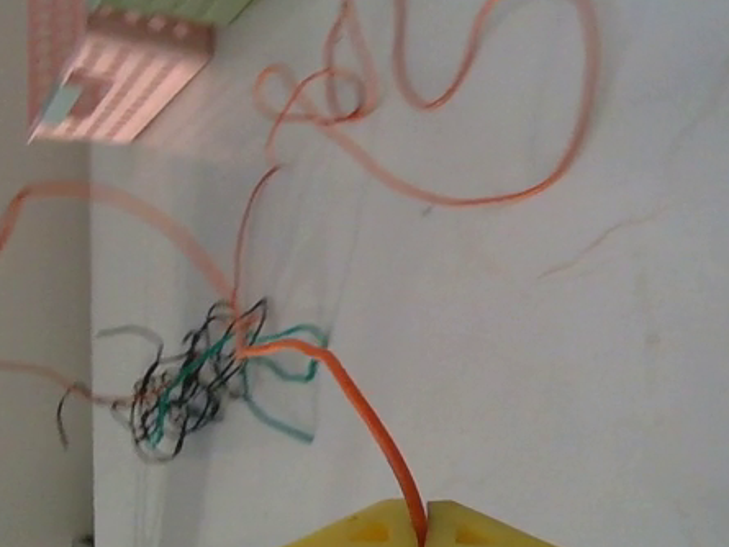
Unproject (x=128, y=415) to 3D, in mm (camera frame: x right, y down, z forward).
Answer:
(-215, 130, 602)

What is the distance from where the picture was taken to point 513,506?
8.41 inches

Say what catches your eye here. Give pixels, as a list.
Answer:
- orange cable (402, 470)

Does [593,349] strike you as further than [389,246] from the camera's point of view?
No

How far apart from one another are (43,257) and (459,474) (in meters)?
0.70

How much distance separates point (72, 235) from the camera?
820 mm

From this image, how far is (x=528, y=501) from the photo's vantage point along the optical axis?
0.683 feet

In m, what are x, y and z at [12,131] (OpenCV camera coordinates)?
(-0.414, -0.167, 0.799)

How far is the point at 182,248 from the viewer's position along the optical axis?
1.613 feet

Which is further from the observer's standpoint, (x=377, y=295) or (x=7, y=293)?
(x=7, y=293)

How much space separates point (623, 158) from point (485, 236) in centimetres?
6.0

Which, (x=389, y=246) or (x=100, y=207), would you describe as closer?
(x=389, y=246)

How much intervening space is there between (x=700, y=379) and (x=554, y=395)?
0.163 ft

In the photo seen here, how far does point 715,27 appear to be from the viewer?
0.16m

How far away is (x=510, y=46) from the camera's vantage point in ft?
0.74

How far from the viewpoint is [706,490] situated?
0.16 m

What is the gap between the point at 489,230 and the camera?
0.751 feet

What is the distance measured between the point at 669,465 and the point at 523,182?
10.1cm
